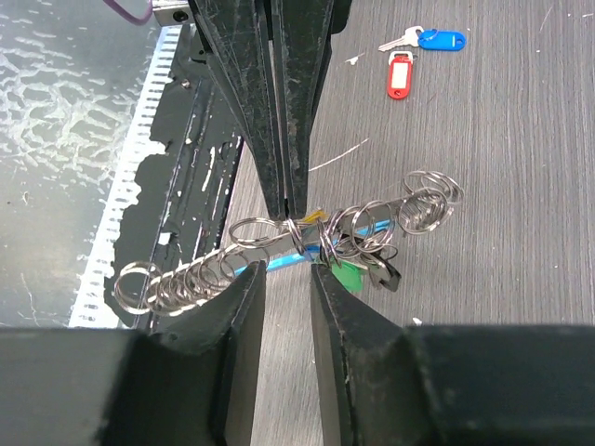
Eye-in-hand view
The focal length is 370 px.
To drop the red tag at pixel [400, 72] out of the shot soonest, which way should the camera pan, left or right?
left
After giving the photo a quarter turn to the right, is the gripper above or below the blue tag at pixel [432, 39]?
above
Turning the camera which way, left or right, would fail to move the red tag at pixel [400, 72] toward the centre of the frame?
left
